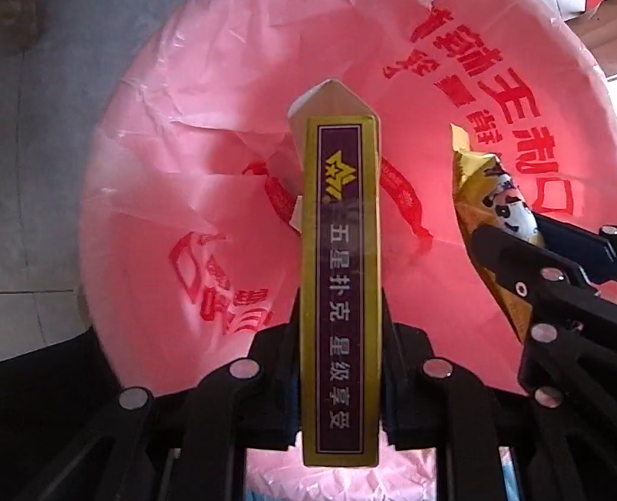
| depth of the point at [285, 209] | 15 inches |
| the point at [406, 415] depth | 3 inches |
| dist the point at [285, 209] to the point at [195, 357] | 9 inches |
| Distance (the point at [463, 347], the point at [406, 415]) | 7 inches |
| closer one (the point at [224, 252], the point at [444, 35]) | the point at [444, 35] |
